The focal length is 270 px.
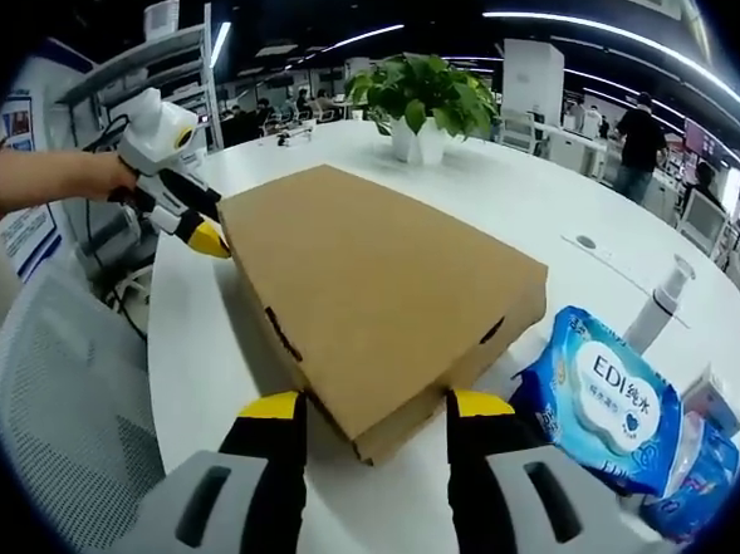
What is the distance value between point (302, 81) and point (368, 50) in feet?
5.981

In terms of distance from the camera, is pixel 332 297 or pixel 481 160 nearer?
pixel 332 297

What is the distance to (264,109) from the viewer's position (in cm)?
473.5

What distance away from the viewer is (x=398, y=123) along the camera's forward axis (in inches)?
22.24

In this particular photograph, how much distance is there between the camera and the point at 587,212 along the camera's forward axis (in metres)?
0.421

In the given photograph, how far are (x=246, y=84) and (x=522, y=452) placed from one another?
727.9cm

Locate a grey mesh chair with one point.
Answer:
(59, 408)

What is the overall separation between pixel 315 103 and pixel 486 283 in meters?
6.089

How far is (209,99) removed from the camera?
141.2 cm

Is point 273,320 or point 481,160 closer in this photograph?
point 273,320

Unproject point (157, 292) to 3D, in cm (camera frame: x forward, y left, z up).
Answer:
(28.8, 30.3, -2.1)

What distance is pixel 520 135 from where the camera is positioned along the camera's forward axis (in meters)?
2.396

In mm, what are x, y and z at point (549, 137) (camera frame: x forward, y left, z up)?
(2157, -2006, 1576)

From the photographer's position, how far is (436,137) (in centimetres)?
58.1

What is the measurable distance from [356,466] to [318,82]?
7.181 metres

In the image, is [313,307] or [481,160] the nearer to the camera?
[313,307]

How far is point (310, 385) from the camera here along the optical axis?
99mm

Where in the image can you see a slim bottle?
(656, 302)

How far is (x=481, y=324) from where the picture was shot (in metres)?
0.112
